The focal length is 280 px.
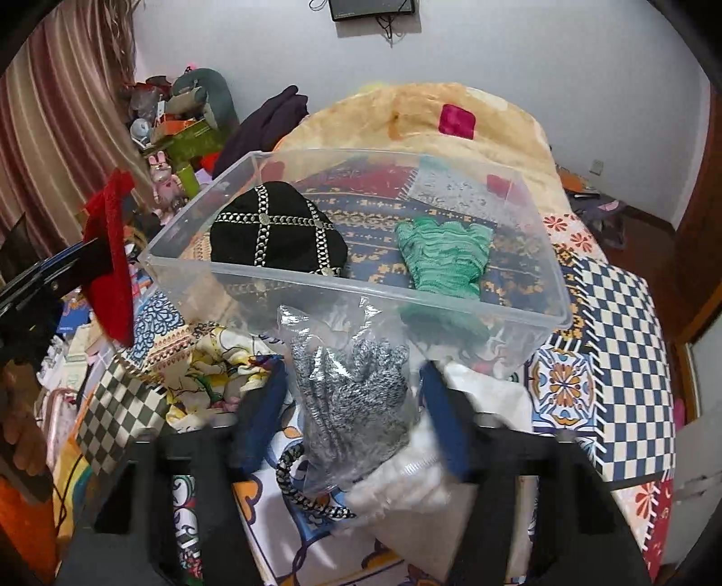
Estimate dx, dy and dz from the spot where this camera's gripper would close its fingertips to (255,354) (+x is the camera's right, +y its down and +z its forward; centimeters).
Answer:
(-6.2, -0.1, 3.7)

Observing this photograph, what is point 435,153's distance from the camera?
0.456m

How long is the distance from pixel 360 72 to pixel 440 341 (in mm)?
1531

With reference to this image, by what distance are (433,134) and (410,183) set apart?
1.301 feet

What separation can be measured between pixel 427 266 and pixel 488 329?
82 millimetres

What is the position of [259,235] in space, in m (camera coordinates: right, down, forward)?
(-0.065, -0.044, 0.184)

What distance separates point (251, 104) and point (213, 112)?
0.246 metres

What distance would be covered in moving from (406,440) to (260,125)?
0.885 metres

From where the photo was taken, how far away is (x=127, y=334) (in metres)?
0.081

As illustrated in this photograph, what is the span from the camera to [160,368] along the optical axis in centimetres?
18.3

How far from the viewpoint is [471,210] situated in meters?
0.249

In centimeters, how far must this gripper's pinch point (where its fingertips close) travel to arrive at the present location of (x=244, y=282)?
7.3

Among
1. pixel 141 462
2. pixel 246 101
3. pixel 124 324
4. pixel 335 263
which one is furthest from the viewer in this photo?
pixel 246 101

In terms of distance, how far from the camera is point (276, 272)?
0.417 feet

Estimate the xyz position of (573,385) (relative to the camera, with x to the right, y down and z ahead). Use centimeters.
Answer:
(15.5, 6.1, 14.4)

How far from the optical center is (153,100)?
1137 millimetres

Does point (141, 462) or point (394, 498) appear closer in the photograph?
point (141, 462)

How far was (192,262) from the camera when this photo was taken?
142 millimetres

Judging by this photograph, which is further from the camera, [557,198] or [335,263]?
[557,198]

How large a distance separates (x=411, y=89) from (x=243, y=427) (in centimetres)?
76.1

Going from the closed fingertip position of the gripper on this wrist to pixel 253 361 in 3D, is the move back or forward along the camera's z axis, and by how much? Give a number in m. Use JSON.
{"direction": "forward", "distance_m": 0.032}

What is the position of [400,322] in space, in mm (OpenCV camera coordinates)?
(22, 11, 127)

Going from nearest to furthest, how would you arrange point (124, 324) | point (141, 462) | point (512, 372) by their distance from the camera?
point (141, 462), point (124, 324), point (512, 372)

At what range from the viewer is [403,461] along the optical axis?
0.105 meters

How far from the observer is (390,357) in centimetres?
10.4

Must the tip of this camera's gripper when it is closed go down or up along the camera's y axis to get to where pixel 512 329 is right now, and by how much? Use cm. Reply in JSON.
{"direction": "up", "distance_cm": 2.3}

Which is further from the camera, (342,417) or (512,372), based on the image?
(512,372)
